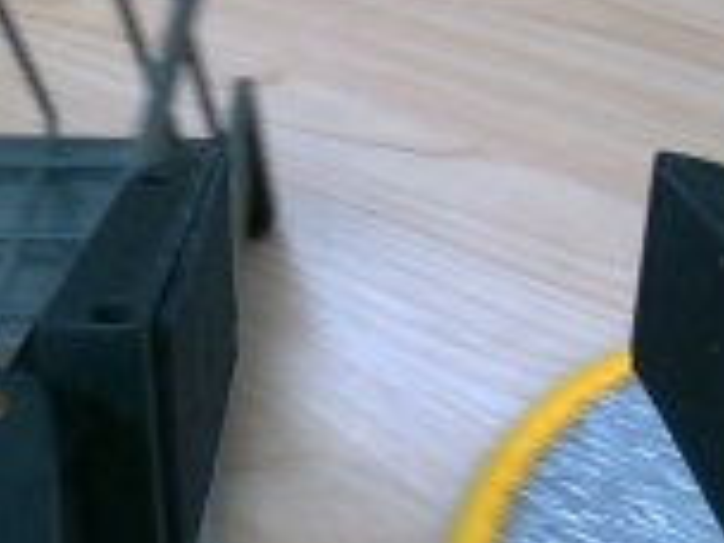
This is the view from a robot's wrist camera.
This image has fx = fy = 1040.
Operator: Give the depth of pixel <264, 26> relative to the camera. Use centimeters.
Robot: 31.5
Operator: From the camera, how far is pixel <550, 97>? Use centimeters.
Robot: 29.1
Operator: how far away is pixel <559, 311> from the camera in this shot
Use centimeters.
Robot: 25.6
